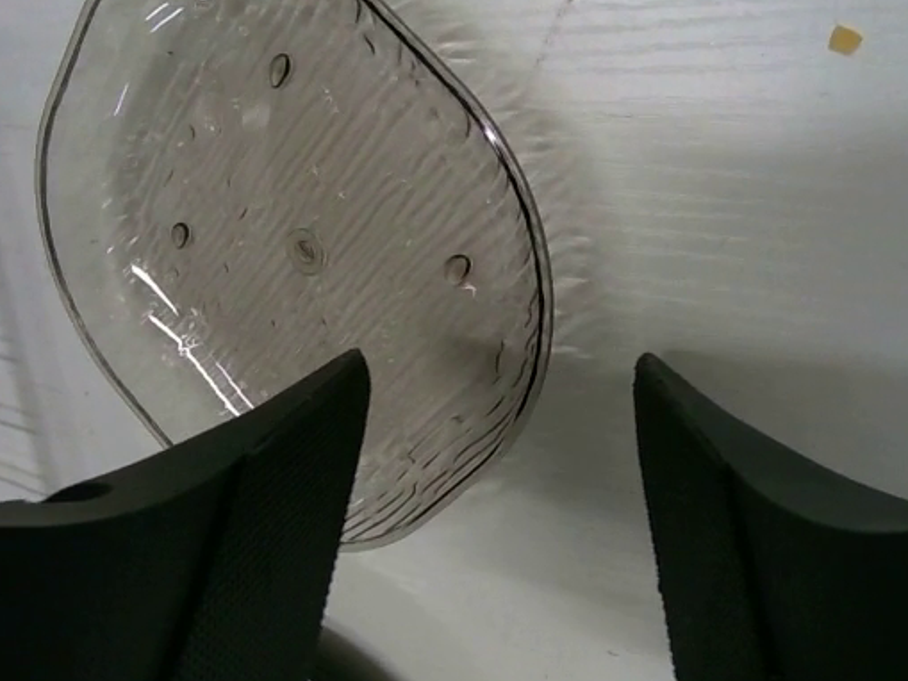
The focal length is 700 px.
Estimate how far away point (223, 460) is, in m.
0.086
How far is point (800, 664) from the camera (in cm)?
6.2
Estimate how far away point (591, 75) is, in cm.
14.1
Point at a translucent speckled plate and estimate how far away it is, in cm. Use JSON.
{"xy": [277, 191], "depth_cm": 18.1}
